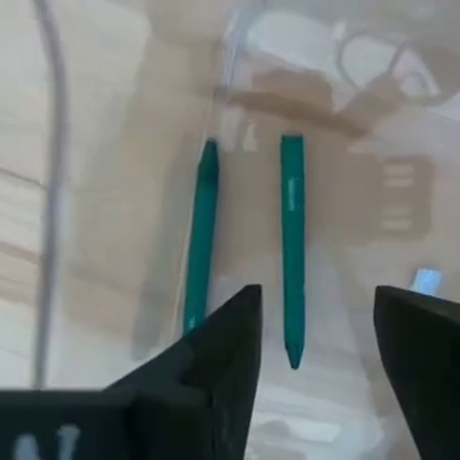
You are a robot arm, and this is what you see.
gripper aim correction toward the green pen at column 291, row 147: Left by 7 millimeters, then up by 31 millimeters
